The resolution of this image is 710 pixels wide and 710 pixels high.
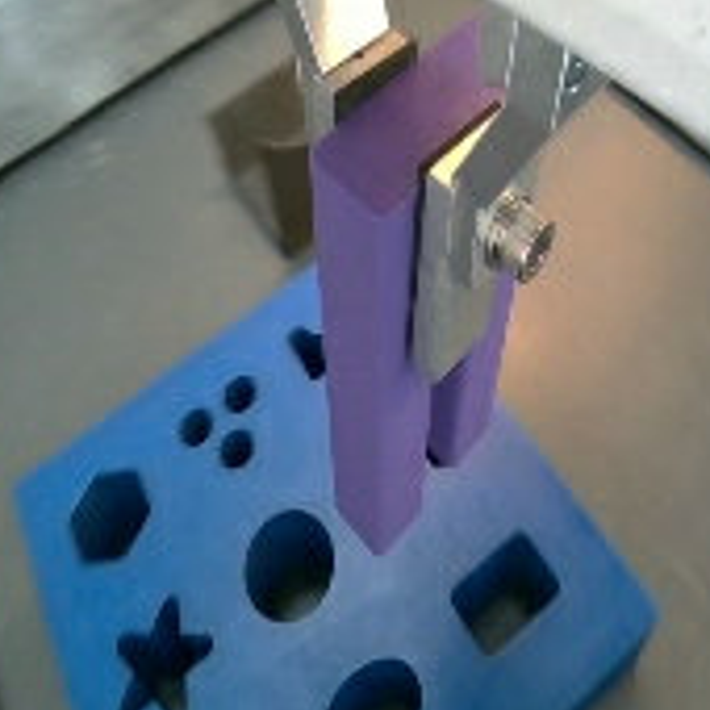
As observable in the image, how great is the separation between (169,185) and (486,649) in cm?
36.1

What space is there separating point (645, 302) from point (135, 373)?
33.0 cm

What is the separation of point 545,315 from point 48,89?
42.8 cm

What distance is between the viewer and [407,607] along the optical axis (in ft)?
0.93

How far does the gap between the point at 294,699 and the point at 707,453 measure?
9.72 inches

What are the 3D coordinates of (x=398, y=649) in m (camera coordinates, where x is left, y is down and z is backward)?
(-0.019, 0.095, -0.275)

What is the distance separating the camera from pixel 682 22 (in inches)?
2.75

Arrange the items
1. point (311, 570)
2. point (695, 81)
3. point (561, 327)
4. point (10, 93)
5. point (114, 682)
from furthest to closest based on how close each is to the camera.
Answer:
point (10, 93) > point (561, 327) > point (311, 570) > point (114, 682) > point (695, 81)

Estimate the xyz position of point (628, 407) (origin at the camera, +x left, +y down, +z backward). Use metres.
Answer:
(-0.159, 0.023, -0.377)

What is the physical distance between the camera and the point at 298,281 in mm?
387

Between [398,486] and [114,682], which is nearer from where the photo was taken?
[398,486]

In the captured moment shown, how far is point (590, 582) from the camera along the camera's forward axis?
280 millimetres

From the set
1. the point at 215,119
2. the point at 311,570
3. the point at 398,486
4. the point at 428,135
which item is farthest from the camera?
the point at 215,119

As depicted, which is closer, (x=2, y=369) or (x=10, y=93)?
(x=2, y=369)

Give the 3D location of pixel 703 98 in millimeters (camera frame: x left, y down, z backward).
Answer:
(-37, -20, -70)

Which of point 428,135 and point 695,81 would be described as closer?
point 695,81

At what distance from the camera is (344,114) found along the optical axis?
0.448 ft

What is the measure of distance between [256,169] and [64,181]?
0.17 m

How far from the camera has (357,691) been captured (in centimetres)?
28.5

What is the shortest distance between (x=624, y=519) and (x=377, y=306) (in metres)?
0.26

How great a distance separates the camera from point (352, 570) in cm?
29.6

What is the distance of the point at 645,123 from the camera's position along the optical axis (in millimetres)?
489

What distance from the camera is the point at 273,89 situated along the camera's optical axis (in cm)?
51.4
